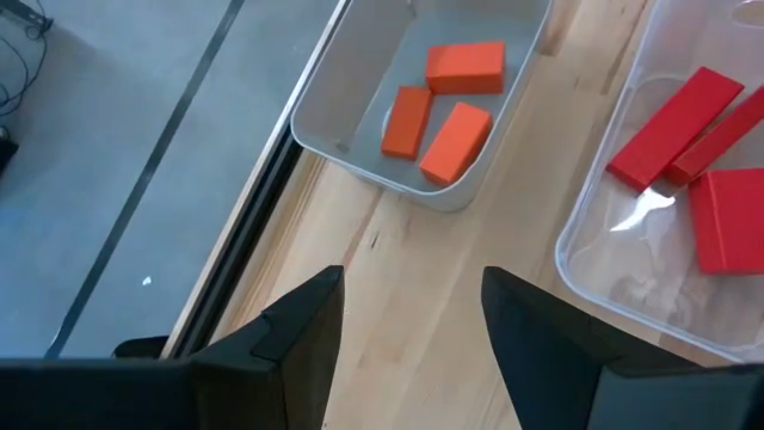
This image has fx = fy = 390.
Tell me how far into the scene the deep red bar at <712, 145> sits, measured from the camera. In inches, please.
9.6
For my lab report, what is the width of the deep red block at <709, 90> in inches?
1.1
